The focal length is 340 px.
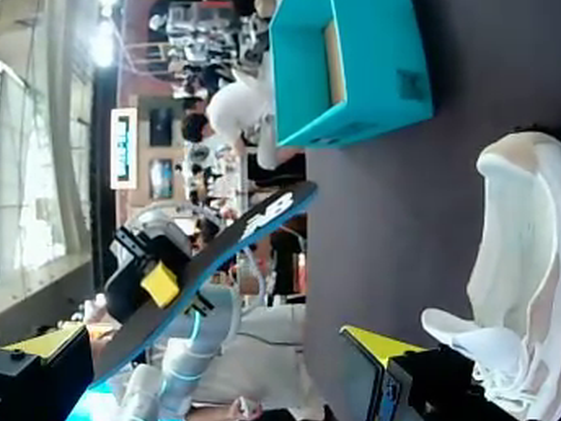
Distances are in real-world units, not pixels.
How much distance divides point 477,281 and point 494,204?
63 millimetres

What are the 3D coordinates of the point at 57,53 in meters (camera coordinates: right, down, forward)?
(-4.112, -3.079, 5.044)

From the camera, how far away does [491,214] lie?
0.250 meters

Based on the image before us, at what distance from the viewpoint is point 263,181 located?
9.302 feet

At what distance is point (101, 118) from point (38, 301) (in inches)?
162.57

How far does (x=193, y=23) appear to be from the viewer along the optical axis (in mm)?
4197

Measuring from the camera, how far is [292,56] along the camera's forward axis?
2.440 ft

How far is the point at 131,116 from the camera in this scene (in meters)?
6.801

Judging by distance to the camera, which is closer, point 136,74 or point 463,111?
point 463,111

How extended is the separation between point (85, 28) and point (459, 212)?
727.3 cm

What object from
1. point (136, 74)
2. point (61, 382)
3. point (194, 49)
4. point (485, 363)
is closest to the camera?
point (61, 382)

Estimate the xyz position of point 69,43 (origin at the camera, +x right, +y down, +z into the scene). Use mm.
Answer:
(-3968, -3334, 5189)

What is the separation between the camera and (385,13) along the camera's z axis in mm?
407

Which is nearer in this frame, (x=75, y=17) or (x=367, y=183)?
(x=367, y=183)

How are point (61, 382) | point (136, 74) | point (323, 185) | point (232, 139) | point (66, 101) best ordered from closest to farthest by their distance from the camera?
point (61, 382) → point (323, 185) → point (232, 139) → point (66, 101) → point (136, 74)

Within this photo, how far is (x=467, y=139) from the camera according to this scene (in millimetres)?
375

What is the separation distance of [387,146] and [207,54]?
15.764ft

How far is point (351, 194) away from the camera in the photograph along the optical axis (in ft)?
2.365

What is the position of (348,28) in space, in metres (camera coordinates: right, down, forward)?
(0.096, -0.229, 0.392)

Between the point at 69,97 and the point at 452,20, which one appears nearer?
the point at 452,20

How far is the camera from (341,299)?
2.534ft

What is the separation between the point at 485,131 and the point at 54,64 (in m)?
7.043

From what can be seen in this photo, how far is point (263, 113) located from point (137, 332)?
2236 millimetres
